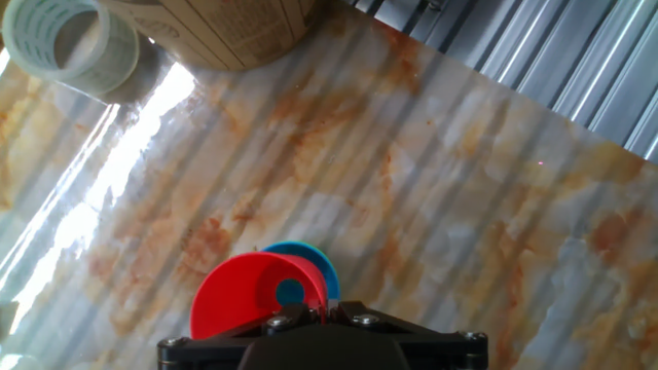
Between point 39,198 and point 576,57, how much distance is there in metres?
0.54

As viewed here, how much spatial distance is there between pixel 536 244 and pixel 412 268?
119 millimetres

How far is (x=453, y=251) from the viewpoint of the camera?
0.45m

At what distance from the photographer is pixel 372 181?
450mm

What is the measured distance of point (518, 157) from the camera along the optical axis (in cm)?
44.8

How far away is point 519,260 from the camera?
1.455 feet

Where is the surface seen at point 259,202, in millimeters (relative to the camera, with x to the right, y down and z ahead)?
(-71, 22, 451)

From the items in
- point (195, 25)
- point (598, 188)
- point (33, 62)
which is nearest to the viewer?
point (195, 25)

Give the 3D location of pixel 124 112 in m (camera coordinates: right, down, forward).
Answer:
(-0.204, -0.067, 0.458)

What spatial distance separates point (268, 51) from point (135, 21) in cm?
13.0

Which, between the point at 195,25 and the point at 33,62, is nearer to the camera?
the point at 195,25

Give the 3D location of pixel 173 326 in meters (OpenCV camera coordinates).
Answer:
(-0.152, 0.140, 0.447)

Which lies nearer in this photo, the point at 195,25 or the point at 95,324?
the point at 195,25

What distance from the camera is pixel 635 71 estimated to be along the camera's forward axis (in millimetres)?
451

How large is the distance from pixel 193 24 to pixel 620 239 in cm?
42.1

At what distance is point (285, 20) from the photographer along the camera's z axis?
15.01 inches

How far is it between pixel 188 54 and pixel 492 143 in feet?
0.96

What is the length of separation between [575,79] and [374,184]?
0.22 metres

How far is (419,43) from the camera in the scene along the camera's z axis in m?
0.46

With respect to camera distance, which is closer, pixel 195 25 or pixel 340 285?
pixel 195 25

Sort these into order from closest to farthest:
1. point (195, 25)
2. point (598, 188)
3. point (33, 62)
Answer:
point (195, 25) < point (33, 62) < point (598, 188)

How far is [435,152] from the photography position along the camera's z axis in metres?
0.45

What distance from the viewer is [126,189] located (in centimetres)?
45.5
